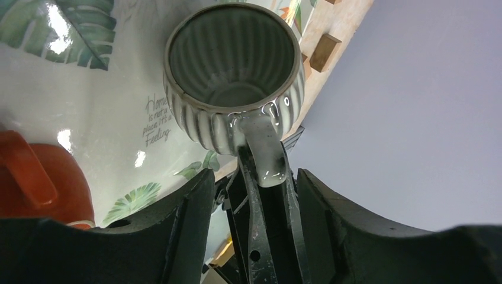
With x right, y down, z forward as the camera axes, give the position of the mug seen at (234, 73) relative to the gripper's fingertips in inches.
(-0.7, -2.9, 2.3)
